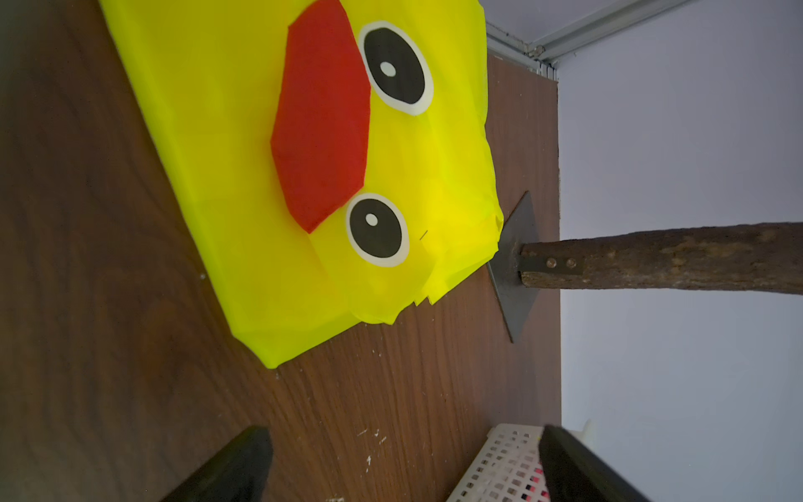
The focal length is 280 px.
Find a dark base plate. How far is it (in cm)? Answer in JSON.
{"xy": [517, 297], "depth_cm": 38.6}
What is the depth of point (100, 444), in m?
0.11
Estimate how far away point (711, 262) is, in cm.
24.4
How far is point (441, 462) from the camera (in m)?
0.29
